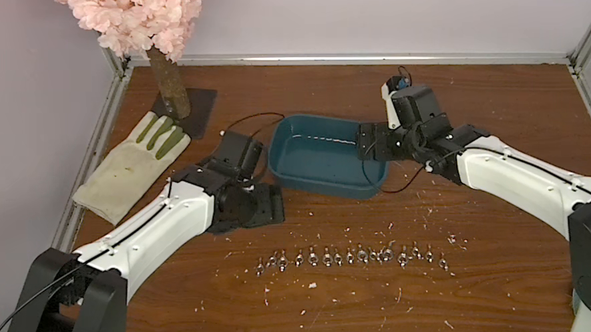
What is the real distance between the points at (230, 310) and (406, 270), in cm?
32.3
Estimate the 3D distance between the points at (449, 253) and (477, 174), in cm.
33.9
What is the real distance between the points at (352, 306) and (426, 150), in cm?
34.1
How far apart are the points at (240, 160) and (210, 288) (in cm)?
31.0
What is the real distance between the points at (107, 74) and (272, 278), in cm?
71.7
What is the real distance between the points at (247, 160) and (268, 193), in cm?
10.5
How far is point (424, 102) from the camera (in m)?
0.712
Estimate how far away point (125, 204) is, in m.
0.979
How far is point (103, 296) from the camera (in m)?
0.432
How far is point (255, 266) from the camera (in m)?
0.895
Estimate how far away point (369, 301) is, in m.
0.856
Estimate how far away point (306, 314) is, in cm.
84.4
